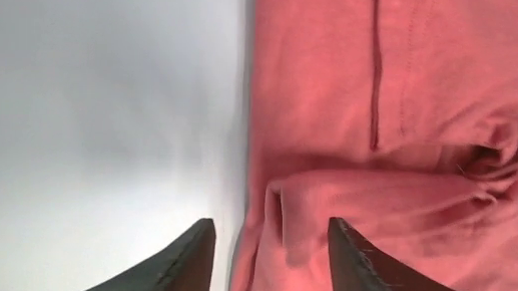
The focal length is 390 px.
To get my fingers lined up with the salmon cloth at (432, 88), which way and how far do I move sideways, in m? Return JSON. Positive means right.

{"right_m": 0.081}

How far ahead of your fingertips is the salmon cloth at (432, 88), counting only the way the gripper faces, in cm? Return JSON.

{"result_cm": 7.5}

